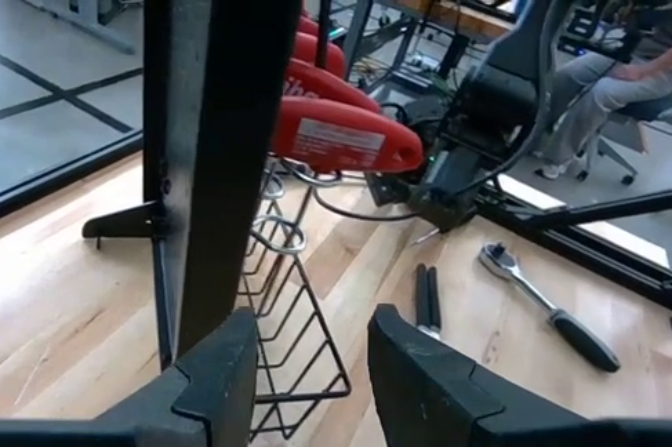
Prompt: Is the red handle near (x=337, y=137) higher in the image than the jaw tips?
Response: Yes

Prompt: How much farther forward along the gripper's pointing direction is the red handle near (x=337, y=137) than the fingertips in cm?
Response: 7.5 cm

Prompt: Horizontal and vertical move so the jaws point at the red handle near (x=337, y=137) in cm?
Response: Right by 1.3 cm, up by 3.9 cm

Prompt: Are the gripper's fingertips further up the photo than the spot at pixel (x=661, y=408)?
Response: Yes

